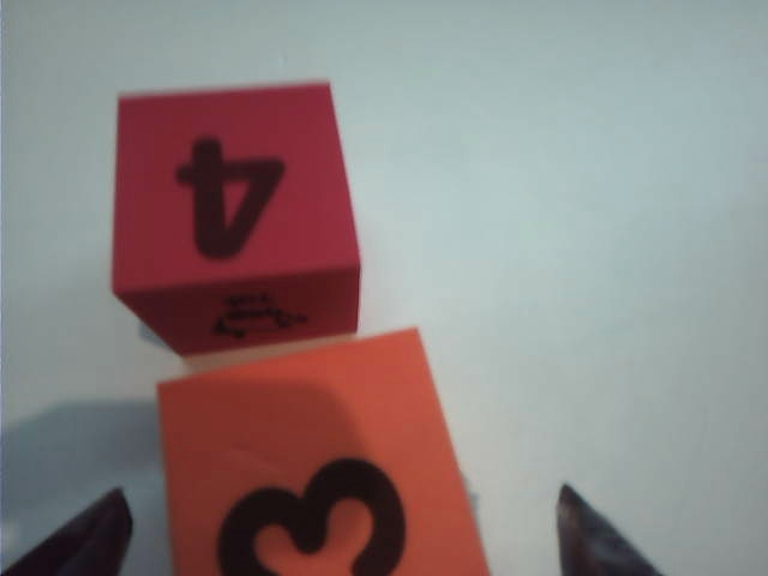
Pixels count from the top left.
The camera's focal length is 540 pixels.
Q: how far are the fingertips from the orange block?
10 millimeters
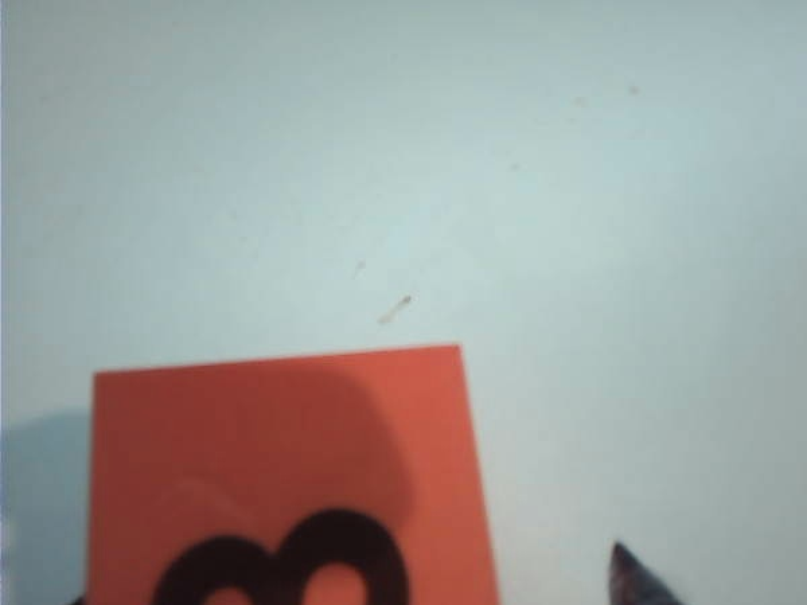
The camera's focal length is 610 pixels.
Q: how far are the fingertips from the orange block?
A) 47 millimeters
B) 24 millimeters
B)
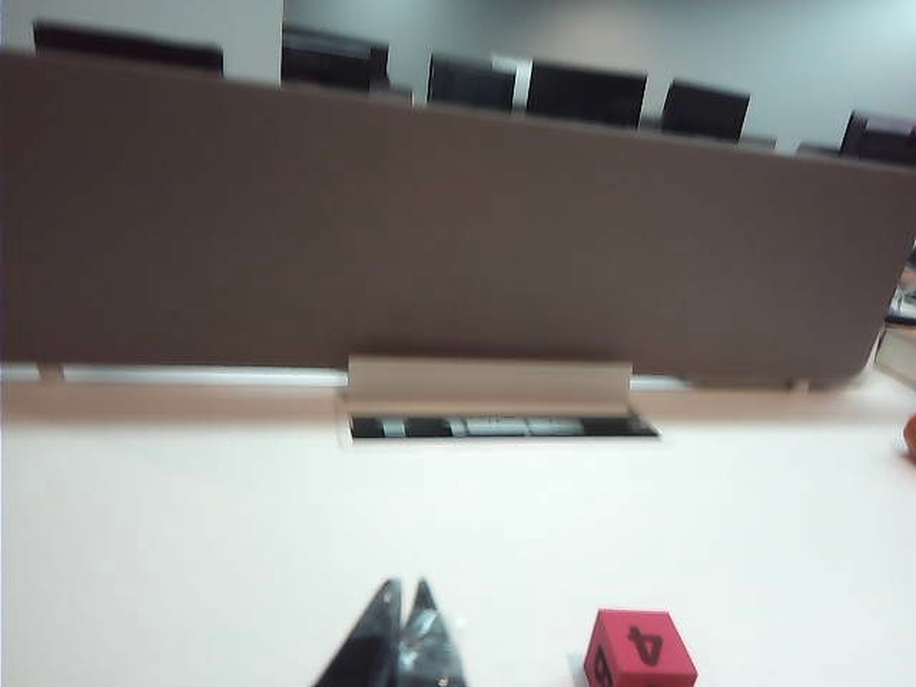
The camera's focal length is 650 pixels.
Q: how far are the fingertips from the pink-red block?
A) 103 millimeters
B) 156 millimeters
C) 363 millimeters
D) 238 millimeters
C)
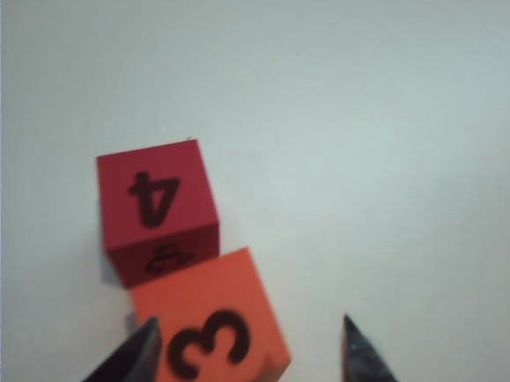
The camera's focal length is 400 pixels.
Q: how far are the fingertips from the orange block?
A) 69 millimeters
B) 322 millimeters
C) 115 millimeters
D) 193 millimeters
A)
